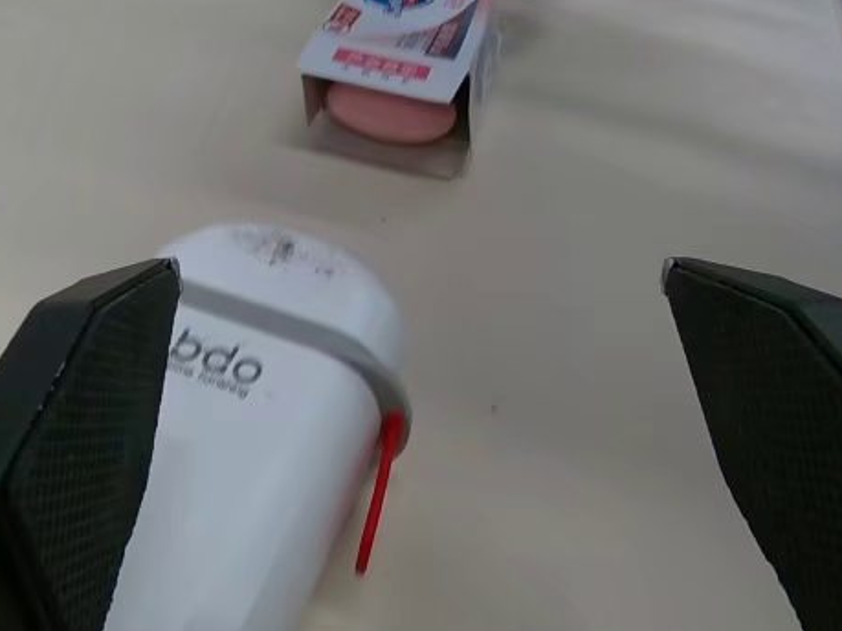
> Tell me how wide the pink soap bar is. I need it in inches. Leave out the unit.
0.6
